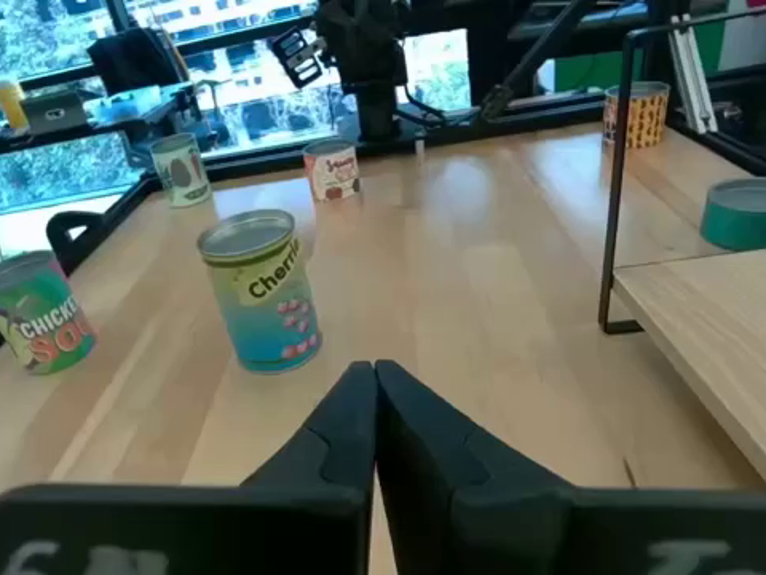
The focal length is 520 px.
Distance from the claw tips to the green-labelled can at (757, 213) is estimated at 409 mm.
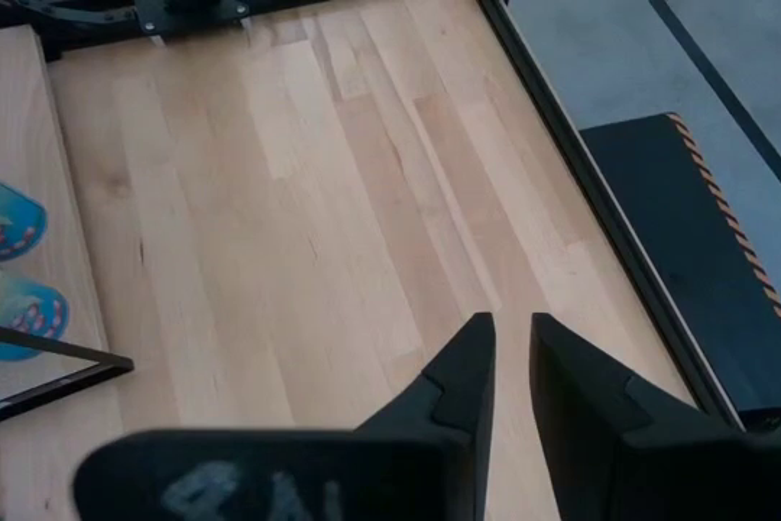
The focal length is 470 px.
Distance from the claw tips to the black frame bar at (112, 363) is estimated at 446 mm.
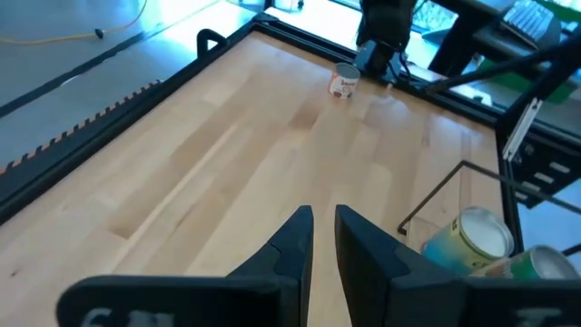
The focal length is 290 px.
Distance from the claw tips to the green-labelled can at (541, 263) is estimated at 409 mm.
